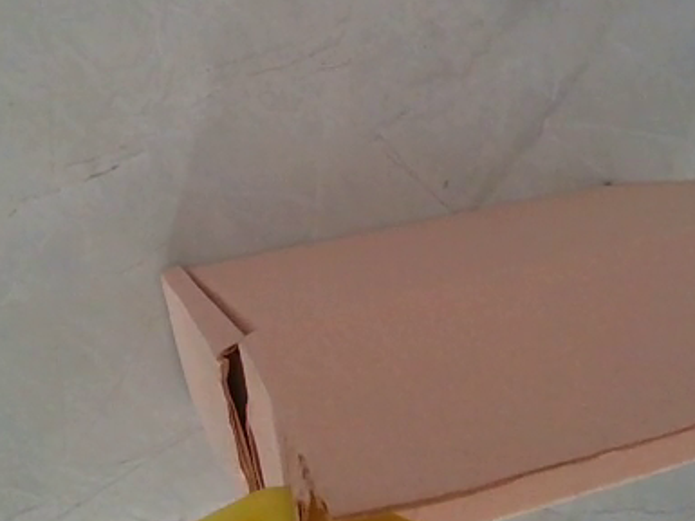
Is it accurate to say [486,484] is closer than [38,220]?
Yes

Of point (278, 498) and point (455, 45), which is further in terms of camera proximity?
point (455, 45)

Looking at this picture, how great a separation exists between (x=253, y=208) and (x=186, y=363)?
0.159 ft

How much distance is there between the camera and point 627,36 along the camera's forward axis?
23.7cm

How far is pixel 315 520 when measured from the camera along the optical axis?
0.08 metres

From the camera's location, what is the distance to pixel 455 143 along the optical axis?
223 mm

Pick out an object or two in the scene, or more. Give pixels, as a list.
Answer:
- paper box (542, 332)

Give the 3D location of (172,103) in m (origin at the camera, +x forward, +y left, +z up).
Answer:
(0.193, 0.048, 0.043)

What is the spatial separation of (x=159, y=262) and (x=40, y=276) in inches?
1.28

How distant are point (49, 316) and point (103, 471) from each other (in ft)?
0.16

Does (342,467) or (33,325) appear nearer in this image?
(342,467)

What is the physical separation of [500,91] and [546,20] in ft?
0.09

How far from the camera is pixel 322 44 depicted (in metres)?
0.20

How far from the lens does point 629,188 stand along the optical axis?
0.23 metres

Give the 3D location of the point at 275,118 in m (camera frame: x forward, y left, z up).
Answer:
(0.203, 0.021, 0.041)

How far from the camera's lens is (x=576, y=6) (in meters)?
0.23

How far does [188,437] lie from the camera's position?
0.21 meters

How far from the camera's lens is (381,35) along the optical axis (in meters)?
0.21
